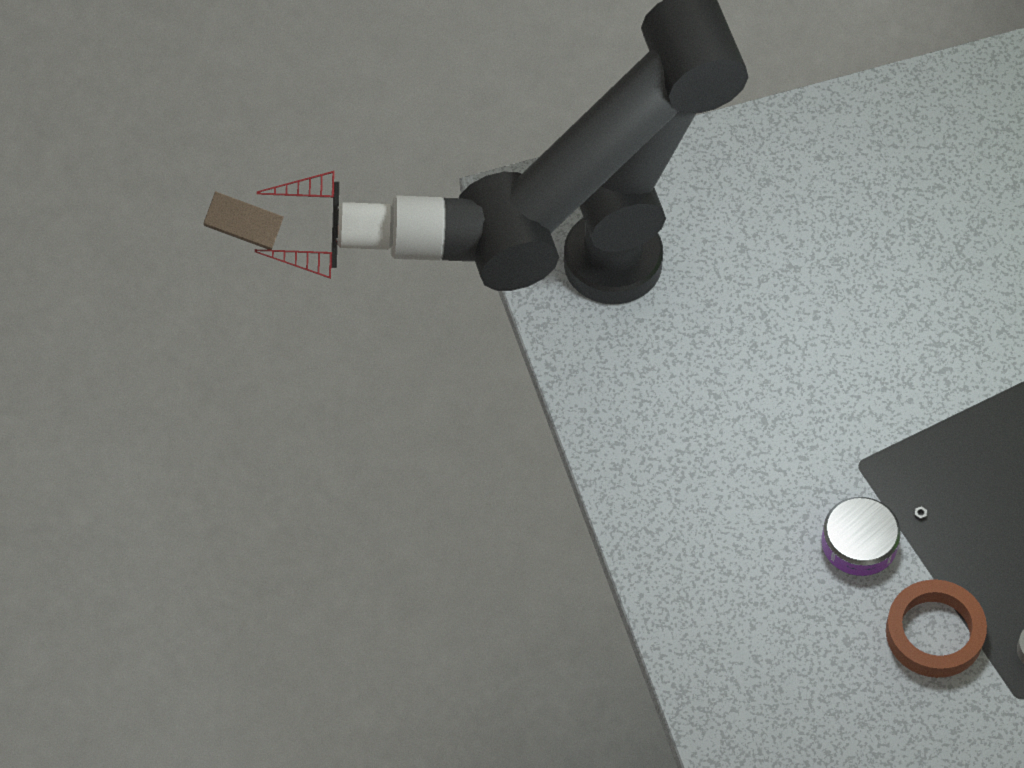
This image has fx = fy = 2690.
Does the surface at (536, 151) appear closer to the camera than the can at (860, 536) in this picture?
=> no
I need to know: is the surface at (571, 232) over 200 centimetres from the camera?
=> yes
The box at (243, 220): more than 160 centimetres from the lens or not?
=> yes
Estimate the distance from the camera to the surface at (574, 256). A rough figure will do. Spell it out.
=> three hundred fifteen centimetres
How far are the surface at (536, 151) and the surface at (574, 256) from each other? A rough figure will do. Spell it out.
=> one hundred seventeen centimetres
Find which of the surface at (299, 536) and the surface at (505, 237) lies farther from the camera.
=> the surface at (299, 536)
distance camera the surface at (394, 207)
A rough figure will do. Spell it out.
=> two hundred ninety centimetres
